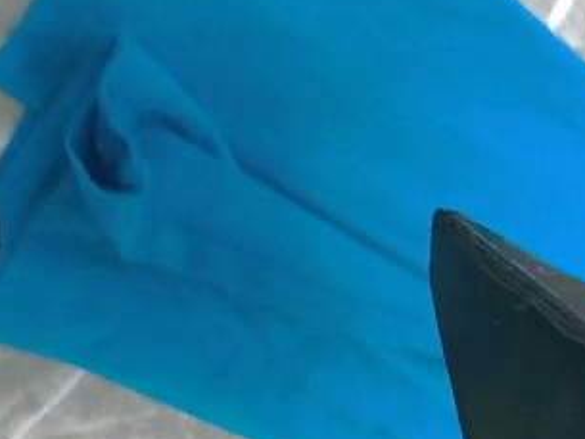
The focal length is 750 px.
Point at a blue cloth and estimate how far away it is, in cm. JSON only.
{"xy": [267, 69], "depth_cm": 23.4}
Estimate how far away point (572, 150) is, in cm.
28.9
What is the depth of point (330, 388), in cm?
27.9
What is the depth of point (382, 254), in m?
0.271
